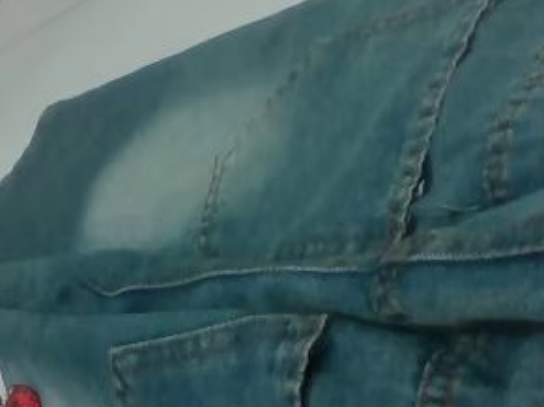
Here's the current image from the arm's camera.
What is the range offset of the surface at 98,83 behind the surface at 186,260 (inches)? Just the number.
9.8

Please report the distance between the lens and the surface at 229,79. In inches, please. Just the number.
20.9

Camera distance of the surface at 397,137 (inches)? Just the number.
15.5

